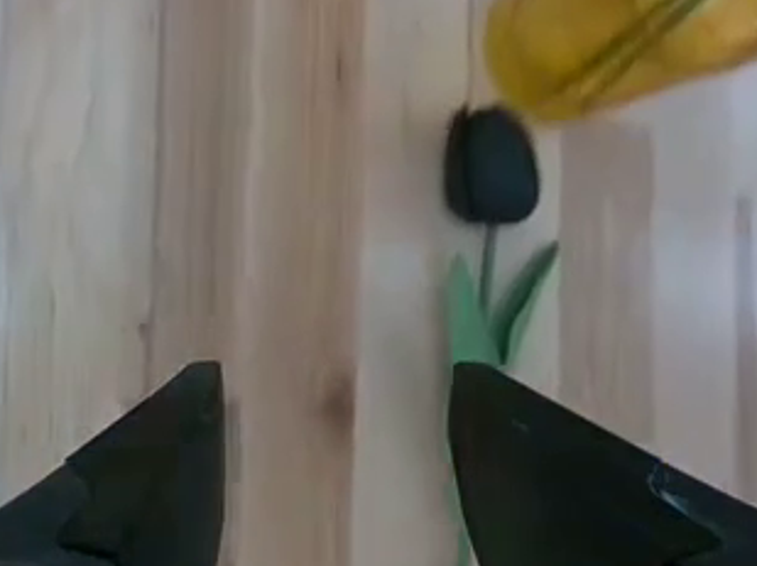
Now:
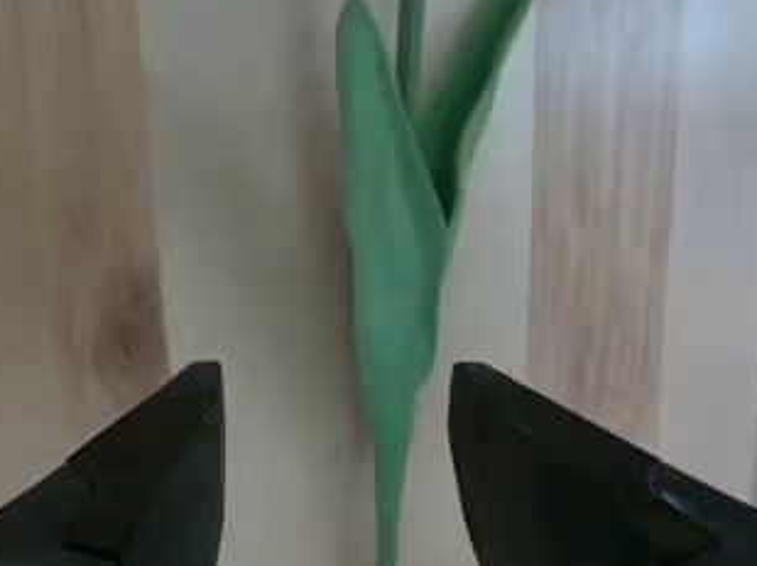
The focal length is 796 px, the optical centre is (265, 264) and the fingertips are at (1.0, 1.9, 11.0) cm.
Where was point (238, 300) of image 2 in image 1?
[393, 403]
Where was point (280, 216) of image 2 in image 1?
[421, 360]
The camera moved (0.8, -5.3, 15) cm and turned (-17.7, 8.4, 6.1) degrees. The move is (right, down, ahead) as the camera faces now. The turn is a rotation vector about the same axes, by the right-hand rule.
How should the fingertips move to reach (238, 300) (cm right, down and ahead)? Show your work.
Match in image 1: (393, 403)
Lens distortion: small
Without the rotation = (393, 403) rotated by (17.7, -8.4, -6.1) degrees = (275, 147)
Parallax in y = 147 - 300 = -153 px
Pixels from centre = 147 - 264 = -117 px
Depth = (focal length · move down - pixels from centre · move ahead) / parallax = (796 · (-5.3) - (-117) · 15) / (-153) = (-4218.8 - (-1755)) / (-153) = -2463.8 / (-153) = 16.1 cm
Right of the camera = (x - centre x) · depth / focal length = (238 - 265) · 16.1 / 796 = -0.5 cm
Down from the camera = (y - centre y) · depth / focal length = (300 - 264) · 16.1 / 796 = 0.7 cm
Offset = (right, down, depth) - fingertips = (-0.5, 0.7, 16.1) - (1.0, 1.9, 11.0) = (-1.5, -1.2, 5.1) cm
Would the fingertips close on that exact spot? no
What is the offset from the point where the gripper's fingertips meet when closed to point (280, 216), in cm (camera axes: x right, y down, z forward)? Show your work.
Match in image 1: (421, 360)
Lens distortion: small
Without the rotation = (421, 360) rotated by (17.7, -8.4, -6.1) degrees = (299, 101)
Parallax in y = 101 - 216 = -115 px
Pixels from centre = 101 - 264 = -163 px
Depth = (focal length · move down - pixels from centre · move ahead) / parallax = (796 · (-5.3) - (-163) · 15) / (-115) = (-4218.8 - (-2445)) / (-115) = -1773.8 / (-115) = 15.4 cm
Right of the camera = (x - centre x) · depth / focal length = (280 - 265) · 15.4 / 796 = 0.3 cm
Down from the camera = (y - centre y) · depth / focal length = (216 - 264) · 15.4 / 796 = -0.9 cm
Offset = (right, down, depth) - fingertips = (0.3, -0.9, 15.4) - (1.0, 1.9, 11.0) = (-0.7, -2.8, 4.4) cm
Would the fingertips close on that exact spot? no
